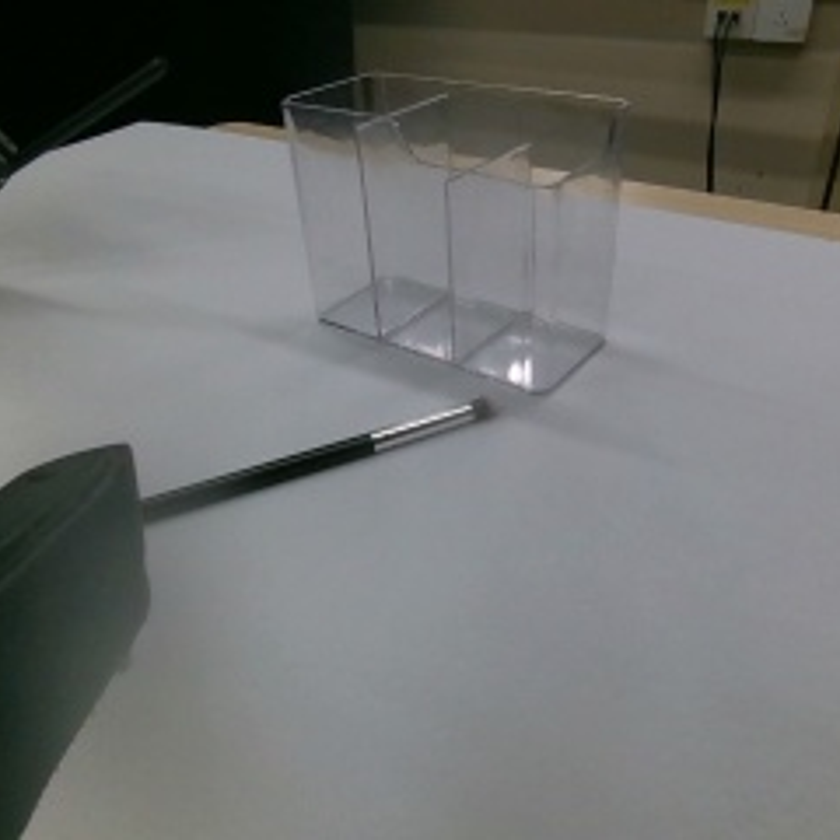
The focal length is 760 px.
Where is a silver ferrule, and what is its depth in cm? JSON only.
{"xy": [414, 428], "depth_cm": 28.1}
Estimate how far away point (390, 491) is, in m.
0.259
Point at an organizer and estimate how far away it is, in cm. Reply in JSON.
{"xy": [456, 173], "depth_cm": 26.9}
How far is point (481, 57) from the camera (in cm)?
158.5
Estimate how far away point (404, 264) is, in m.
0.306
